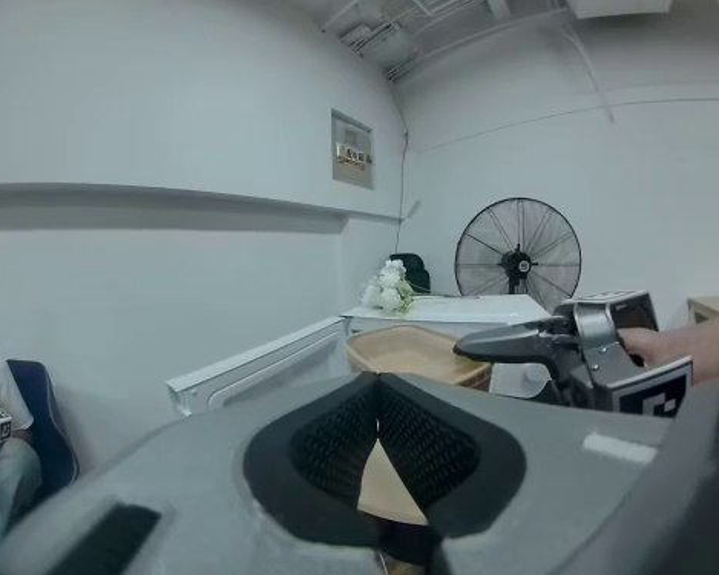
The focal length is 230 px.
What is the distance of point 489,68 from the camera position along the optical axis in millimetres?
1306

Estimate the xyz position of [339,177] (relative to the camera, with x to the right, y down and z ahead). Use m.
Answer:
(-0.146, -0.768, 1.502)

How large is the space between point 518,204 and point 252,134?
1533mm

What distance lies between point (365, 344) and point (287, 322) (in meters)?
1.25

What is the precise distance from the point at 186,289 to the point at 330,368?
955 millimetres

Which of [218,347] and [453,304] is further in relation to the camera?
[218,347]

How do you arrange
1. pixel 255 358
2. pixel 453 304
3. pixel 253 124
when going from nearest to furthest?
pixel 255 358 → pixel 453 304 → pixel 253 124

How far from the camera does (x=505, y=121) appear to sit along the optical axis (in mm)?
1380

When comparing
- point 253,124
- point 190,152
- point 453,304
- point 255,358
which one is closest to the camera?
point 255,358

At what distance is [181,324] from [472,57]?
9.733 ft

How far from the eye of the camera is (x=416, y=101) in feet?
5.95

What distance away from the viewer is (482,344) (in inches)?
7.28

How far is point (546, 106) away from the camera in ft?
3.74

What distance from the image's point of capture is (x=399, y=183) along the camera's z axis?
198.2cm

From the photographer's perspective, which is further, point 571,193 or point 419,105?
point 419,105

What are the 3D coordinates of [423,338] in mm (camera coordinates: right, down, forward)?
(76, 62, 271)

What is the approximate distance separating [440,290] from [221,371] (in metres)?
1.97

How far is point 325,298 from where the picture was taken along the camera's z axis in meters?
1.65

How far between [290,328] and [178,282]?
27.79 inches

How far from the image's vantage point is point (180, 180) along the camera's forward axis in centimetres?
82.0

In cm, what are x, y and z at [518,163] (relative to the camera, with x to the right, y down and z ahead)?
(123.2, -94.2, 140.2)

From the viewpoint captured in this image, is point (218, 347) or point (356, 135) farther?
point (356, 135)

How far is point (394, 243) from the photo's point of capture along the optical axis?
2044 mm
